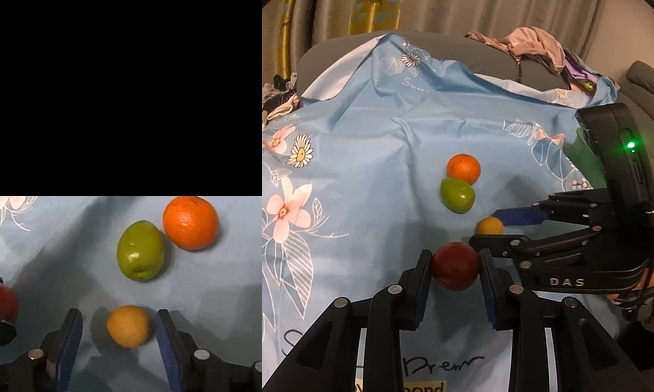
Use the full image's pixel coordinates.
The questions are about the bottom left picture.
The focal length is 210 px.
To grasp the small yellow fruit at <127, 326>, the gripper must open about 1.0 inches.
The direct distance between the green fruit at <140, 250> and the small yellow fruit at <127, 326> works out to 1.9 inches.
